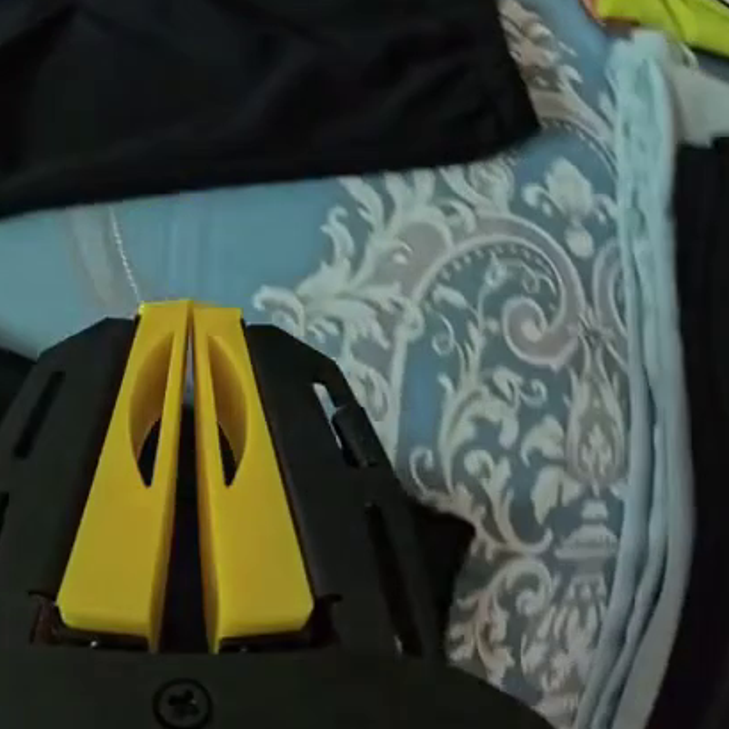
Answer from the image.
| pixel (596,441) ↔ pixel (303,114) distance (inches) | 8.7 |
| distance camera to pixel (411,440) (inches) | 9.1 |
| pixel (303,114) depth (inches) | 9.4 |
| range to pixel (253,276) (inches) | 9.2 |
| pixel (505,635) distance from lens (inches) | 8.7 |
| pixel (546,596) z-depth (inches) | 9.0 |
